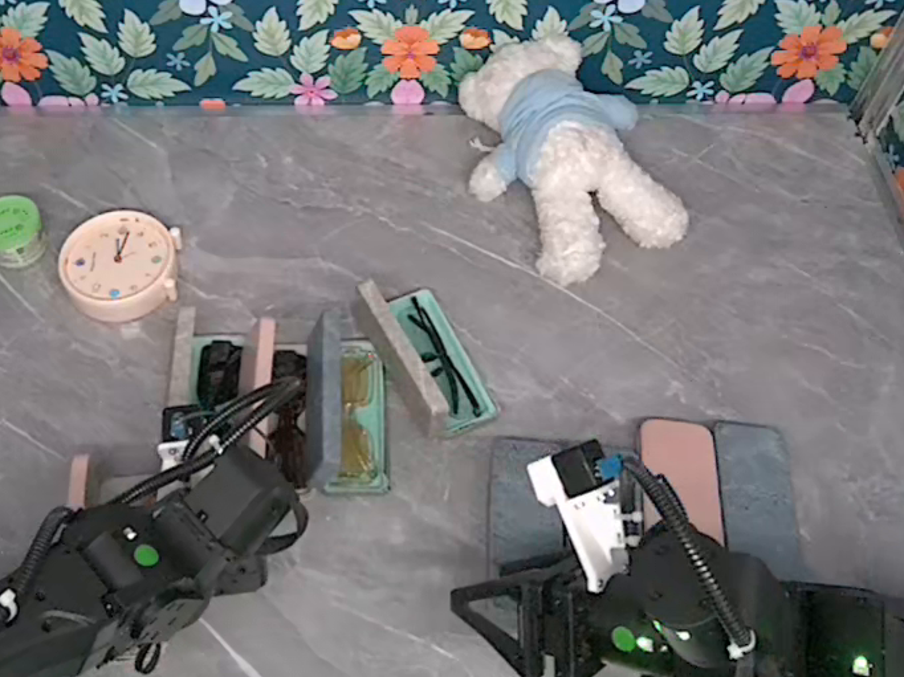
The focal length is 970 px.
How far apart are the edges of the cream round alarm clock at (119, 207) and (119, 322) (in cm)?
13.2
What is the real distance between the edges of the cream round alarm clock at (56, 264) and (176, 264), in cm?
13.1
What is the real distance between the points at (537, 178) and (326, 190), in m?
0.25
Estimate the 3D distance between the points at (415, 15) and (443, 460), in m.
0.52
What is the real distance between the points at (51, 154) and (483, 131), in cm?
52.9
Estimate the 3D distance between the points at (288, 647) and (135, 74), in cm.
70.5
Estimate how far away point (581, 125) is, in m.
1.08
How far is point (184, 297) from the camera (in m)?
1.05
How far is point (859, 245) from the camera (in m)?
1.10
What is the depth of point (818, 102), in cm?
126.4
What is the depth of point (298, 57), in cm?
120.3
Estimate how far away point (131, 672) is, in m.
0.82
